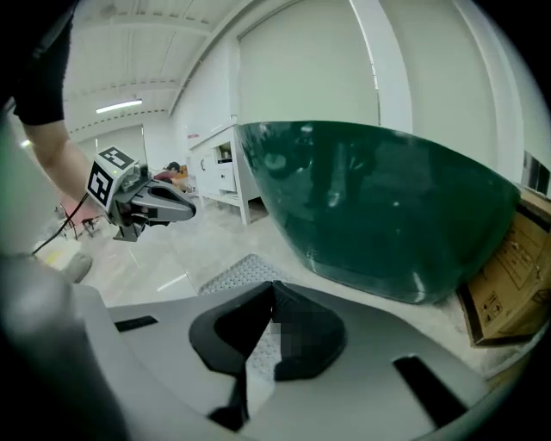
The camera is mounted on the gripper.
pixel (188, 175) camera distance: 213.6cm.
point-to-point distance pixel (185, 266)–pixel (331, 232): 76.3cm.
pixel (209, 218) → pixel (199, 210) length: 40.2cm.
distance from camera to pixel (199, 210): 150.8cm.
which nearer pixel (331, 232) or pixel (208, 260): Pixel (331, 232).
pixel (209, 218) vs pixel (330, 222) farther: Pixel (209, 218).
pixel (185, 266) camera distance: 62.8cm.
